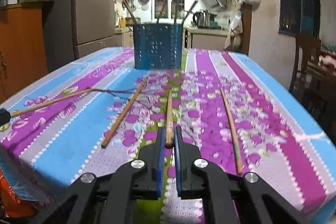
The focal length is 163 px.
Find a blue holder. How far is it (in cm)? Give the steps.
Pixel: (158, 45)
Edge pixels: (133, 46), (182, 46)
Apparent size = 182 - 133 = 49 px
Actual size ≈ 14.4 cm
Depth = focal length * actual size / apparent size = 163 * 14.4 / 49 = 47.9 cm
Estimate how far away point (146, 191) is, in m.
0.061
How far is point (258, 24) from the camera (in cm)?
135.0
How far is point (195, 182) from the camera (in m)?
0.066
